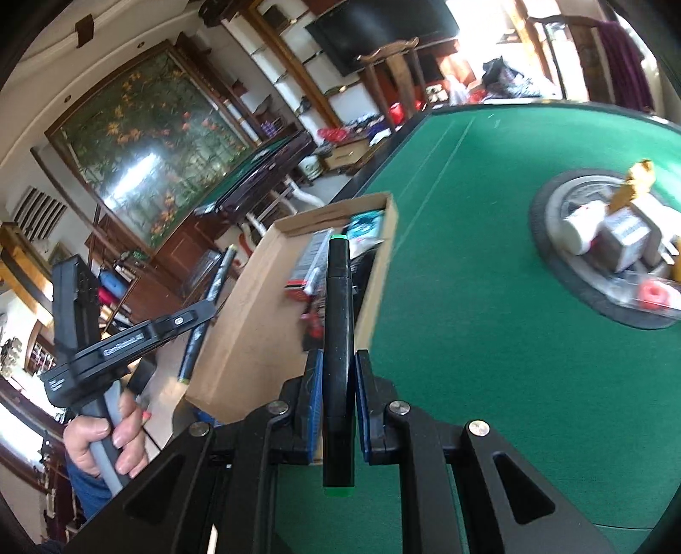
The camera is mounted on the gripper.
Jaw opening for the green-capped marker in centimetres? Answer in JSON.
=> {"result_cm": 1.4}
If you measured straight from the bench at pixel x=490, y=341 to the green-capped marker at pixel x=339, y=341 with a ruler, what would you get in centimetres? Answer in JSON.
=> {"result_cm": 13.0}
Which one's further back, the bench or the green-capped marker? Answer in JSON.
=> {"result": "bench"}
